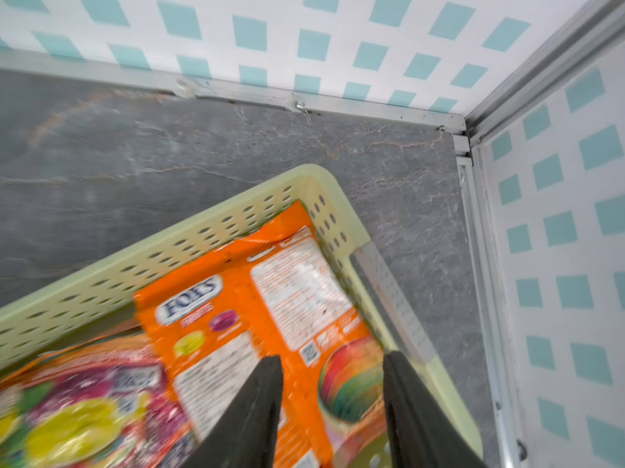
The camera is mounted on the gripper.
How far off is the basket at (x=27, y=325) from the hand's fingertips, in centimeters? 17.3 cm.
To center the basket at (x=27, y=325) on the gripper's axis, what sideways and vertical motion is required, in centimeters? Left 16.7 cm, then down 2.1 cm.
